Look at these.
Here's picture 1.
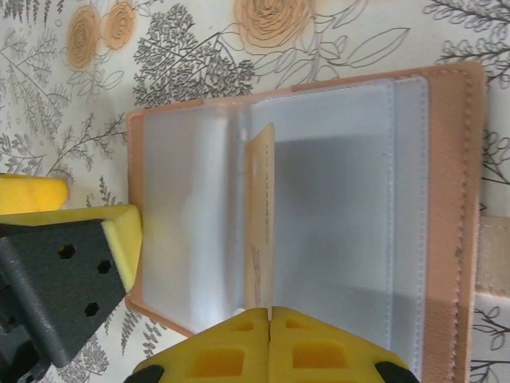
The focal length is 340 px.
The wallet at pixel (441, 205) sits 9.6 cm from the camera.
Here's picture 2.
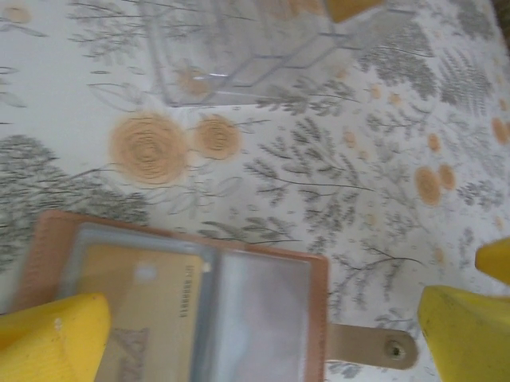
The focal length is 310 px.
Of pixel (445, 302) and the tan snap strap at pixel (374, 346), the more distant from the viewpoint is the tan snap strap at pixel (374, 346).
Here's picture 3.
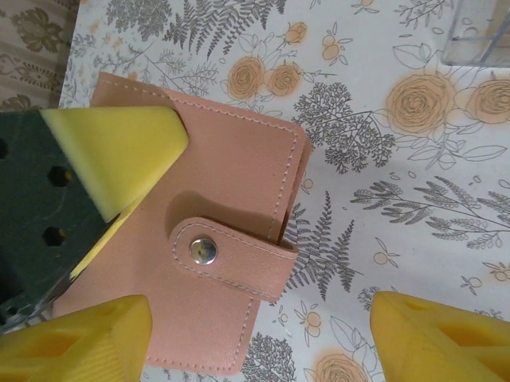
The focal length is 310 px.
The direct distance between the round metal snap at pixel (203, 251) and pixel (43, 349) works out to 5.2 cm.
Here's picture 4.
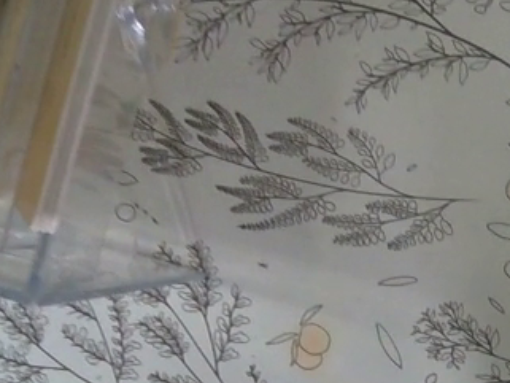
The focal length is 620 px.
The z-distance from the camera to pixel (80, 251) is 19.6 cm.
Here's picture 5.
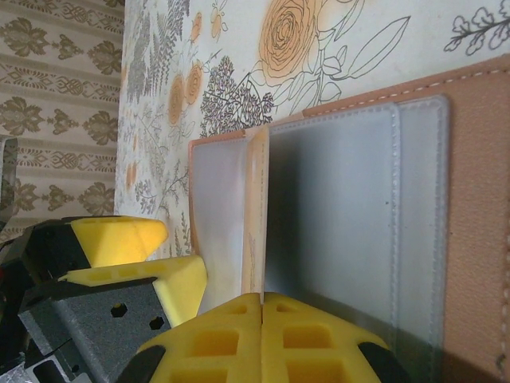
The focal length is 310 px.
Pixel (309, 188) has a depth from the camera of 10.0 cm.
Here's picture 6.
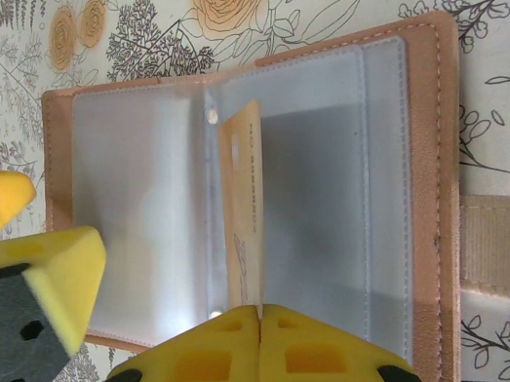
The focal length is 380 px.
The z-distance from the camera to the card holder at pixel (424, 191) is 8.9 cm.
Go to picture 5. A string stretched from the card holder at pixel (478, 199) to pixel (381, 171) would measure 2.3 cm.
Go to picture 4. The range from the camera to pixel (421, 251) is 17.5 cm.
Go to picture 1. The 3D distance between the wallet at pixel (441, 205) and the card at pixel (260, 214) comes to 5.6 cm.
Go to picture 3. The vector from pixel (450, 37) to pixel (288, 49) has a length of 11.8 cm.
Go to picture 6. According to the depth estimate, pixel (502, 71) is 8.0 cm from the camera.
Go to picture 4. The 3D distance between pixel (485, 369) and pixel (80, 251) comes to 12.5 cm.
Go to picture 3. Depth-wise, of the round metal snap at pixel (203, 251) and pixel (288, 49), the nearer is the round metal snap at pixel (203, 251).
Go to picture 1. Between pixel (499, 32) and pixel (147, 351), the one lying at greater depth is pixel (147, 351).
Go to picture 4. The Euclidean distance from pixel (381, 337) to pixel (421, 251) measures 2.7 cm.
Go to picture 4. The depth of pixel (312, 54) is 18.7 cm.
